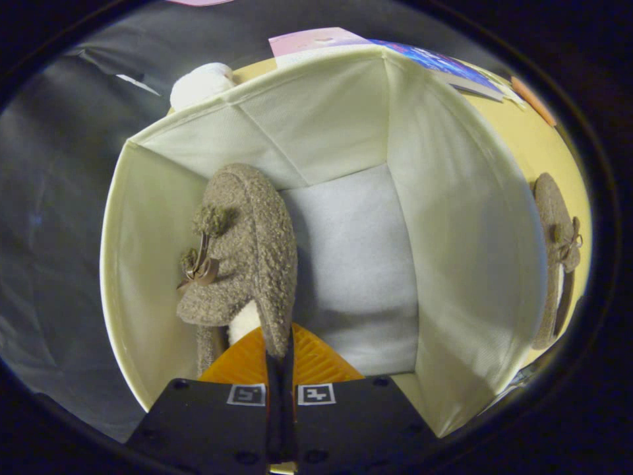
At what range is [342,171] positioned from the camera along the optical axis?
0.663ft

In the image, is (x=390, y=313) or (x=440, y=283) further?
(x=390, y=313)

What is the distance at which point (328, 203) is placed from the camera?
0.699ft

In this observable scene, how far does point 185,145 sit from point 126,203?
67 mm

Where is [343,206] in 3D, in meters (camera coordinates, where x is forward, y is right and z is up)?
(0.209, 0.027, 0.034)

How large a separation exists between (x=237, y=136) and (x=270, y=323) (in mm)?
139

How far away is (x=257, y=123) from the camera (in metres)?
0.117

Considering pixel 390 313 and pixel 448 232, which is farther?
pixel 390 313

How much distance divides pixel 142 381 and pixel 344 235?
0.225m

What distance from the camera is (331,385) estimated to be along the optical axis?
0.064 metres

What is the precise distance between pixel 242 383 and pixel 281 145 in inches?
6.70

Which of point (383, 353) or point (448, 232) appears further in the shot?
point (383, 353)

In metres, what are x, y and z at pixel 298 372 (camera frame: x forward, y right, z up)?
(0.080, -0.005, -0.070)

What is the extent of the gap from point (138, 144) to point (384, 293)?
0.261 metres

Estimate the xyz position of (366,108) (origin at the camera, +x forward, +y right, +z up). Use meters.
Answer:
(0.120, 0.039, 0.100)

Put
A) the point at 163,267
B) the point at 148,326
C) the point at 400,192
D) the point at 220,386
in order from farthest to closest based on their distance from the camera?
the point at 400,192 > the point at 163,267 > the point at 148,326 > the point at 220,386

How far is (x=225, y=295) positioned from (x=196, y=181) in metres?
0.137

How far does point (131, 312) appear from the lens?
94 millimetres

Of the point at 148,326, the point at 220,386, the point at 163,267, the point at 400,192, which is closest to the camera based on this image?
the point at 220,386

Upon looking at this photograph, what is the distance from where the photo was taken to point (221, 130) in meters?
0.117

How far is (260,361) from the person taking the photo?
87mm

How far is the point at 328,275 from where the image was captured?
21.1 centimetres

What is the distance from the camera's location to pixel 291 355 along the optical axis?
0.095 m
